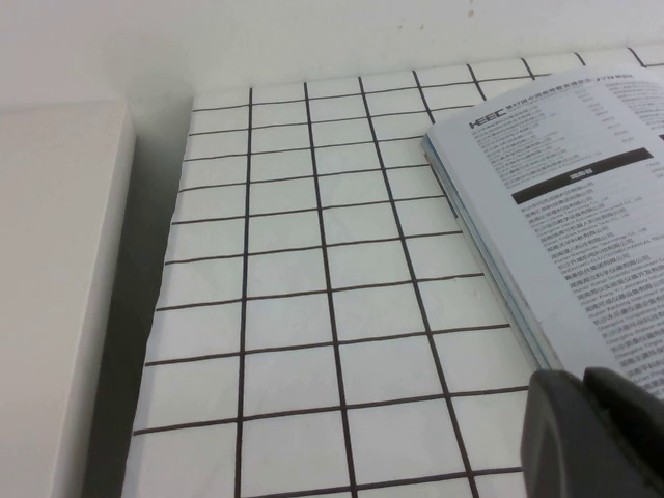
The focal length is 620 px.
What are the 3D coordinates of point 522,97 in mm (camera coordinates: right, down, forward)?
(143, -118, 464)

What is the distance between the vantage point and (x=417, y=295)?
14.48 inches

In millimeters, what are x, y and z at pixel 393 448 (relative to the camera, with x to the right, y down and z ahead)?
(31, 89, 293)

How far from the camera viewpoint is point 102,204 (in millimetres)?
455

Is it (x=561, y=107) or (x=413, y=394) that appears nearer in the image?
(x=413, y=394)

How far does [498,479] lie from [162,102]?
0.444m

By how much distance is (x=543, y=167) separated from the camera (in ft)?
1.323

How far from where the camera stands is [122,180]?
50.1 centimetres

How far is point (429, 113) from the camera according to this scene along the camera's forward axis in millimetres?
528

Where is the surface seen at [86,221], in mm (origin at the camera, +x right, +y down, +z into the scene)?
(-169, -25, 441)

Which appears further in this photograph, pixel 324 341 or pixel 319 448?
pixel 324 341

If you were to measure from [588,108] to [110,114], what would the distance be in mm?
391

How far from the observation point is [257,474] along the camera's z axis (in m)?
0.287

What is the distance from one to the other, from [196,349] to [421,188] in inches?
7.86

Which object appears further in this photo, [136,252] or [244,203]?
[136,252]

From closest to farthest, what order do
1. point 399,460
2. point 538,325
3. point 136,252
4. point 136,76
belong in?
point 399,460 < point 538,325 < point 136,76 < point 136,252

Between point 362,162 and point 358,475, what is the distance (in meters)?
0.260

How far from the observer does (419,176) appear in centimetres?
45.8

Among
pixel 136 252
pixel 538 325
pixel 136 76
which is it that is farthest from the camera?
pixel 136 252

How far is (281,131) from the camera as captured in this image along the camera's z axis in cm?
52.1

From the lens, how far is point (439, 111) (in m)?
0.528

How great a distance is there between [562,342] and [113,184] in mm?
339

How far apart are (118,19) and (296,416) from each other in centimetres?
37.9
